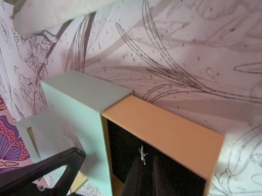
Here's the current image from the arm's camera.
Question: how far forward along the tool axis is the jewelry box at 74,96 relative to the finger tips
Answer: The jewelry box at 74,96: 4.0 centimetres.

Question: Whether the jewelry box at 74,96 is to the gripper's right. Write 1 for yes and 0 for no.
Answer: 0

